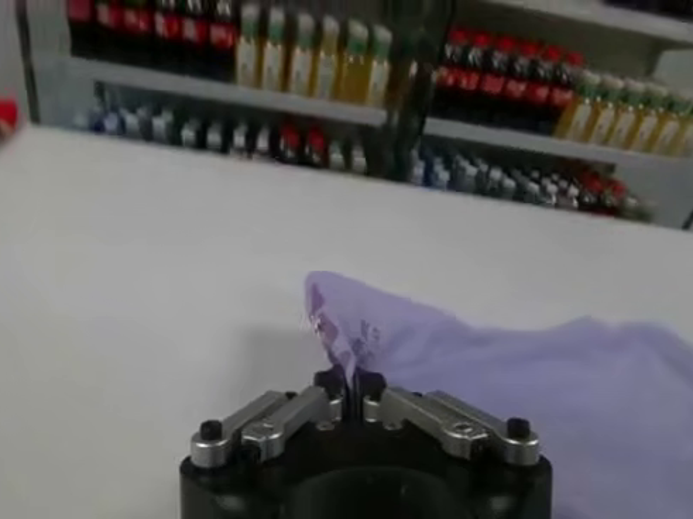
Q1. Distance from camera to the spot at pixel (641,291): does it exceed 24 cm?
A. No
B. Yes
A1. B.

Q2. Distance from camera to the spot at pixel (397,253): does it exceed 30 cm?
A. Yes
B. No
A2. A.

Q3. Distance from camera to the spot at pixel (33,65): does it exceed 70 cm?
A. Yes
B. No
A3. A.

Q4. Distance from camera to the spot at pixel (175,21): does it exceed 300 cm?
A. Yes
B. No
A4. B.

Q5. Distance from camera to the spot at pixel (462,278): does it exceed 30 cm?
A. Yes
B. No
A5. A.

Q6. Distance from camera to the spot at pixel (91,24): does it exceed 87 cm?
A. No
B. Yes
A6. B.

